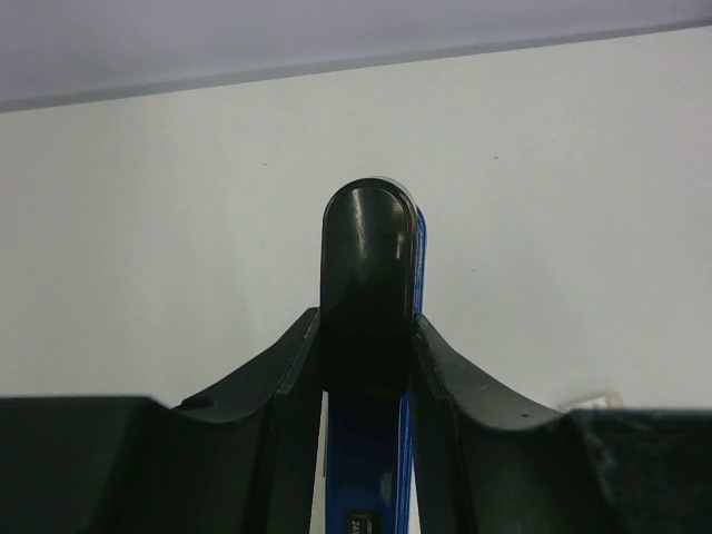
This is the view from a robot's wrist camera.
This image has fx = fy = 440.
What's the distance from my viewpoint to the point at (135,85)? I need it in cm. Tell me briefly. 50.1 centimeters or so.
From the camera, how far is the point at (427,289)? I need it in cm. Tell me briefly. Roughly 40.6 centimeters from the viewpoint.
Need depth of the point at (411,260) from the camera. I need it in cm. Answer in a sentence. I'd estimate 12.6 centimeters.
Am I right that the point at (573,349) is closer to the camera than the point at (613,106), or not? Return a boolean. true
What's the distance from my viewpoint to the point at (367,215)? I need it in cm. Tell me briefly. 12.9 centimeters from the camera.
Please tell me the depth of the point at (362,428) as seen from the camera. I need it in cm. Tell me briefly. 12.6 centimeters.
